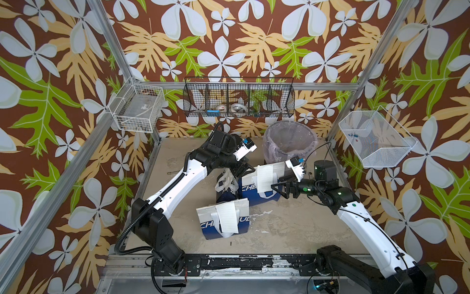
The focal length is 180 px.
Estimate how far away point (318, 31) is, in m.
0.777
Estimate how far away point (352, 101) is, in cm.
101.4
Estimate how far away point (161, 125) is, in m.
1.192
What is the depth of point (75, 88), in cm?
61.5
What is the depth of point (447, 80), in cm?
56.4
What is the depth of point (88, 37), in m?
0.675
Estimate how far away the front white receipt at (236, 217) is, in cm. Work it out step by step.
Physical span ≈ 12.7 cm
Edge pixels: (234, 201), (238, 233)
Apparent span = √((238 - 234)² + (233 - 201)²) = 32 px
Depth = focal length × physical span / apparent span = 180 × 12.7 / 32 = 71.4 cm
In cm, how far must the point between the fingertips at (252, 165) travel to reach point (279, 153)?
14.6
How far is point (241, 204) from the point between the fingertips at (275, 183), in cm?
17.0
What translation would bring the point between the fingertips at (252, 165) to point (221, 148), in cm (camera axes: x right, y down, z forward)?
-11.9, -6.7, -13.8
